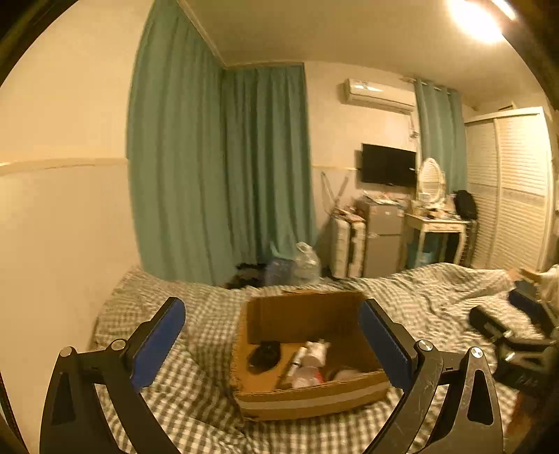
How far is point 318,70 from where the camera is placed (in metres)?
1.918

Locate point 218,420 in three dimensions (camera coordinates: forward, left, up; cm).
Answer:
(26.1, 9.0, -31.1)

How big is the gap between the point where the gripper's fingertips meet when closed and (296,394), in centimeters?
21.2

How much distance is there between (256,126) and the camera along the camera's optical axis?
2.142 m

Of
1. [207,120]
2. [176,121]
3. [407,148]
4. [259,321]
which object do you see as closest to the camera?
[259,321]

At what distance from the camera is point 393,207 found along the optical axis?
187.9 centimetres

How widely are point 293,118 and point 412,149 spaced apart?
148.0 cm

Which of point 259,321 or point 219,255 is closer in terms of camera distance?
point 259,321

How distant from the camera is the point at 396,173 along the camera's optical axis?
6.802 ft

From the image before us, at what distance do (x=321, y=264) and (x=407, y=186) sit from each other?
55.63 inches

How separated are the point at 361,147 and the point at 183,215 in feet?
6.496

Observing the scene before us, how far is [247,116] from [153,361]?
253.3cm

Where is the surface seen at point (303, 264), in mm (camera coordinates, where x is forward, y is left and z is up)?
(1815, -277, -221)

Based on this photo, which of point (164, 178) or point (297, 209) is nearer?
point (164, 178)

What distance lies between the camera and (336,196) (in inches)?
89.75

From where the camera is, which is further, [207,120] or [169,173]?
[207,120]

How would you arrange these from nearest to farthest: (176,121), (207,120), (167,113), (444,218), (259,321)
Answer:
(259,321) → (167,113) → (176,121) → (207,120) → (444,218)

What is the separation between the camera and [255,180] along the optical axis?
2325 mm

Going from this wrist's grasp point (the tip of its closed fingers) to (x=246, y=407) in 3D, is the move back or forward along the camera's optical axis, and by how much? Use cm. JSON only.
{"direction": "forward", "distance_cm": 11.4}

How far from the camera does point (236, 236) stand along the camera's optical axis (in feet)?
8.129

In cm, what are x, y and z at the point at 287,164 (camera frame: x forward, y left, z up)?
(221.9, -17.4, 80.5)

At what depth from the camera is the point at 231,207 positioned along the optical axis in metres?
2.406

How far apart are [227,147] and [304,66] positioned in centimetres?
139.4

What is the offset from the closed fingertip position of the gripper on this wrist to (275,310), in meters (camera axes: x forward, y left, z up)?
(0.332, -0.010, -0.125)

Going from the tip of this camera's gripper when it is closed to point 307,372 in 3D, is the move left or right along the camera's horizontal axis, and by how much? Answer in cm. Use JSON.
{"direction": "right", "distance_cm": 7.3}

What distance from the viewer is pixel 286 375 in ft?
1.313

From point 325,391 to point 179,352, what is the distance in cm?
32.8
